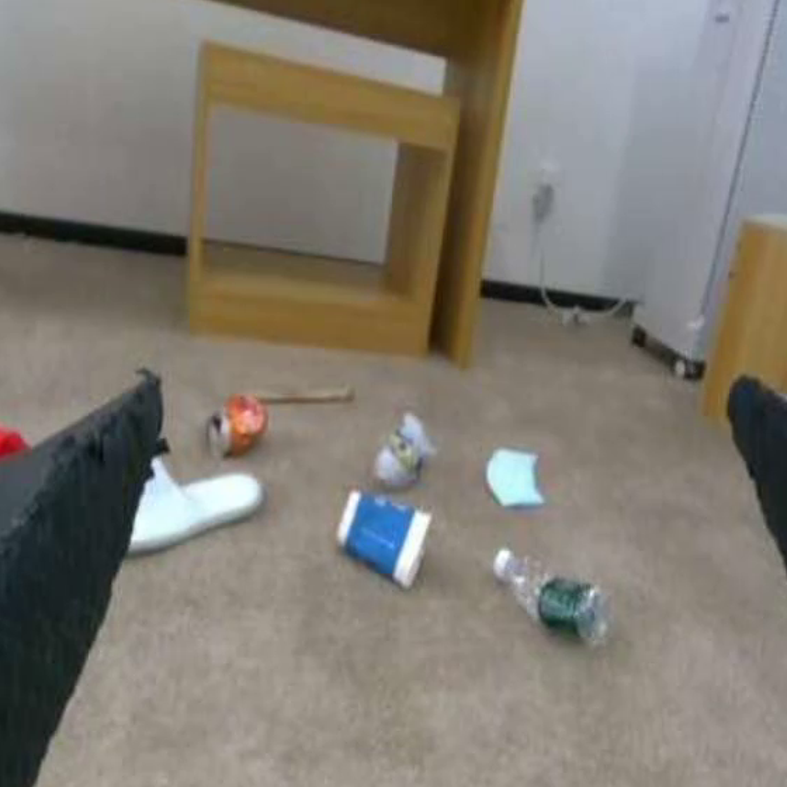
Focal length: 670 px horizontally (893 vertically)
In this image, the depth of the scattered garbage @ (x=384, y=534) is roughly 91.7 centimeters.
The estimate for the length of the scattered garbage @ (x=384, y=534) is 12.3 centimeters.
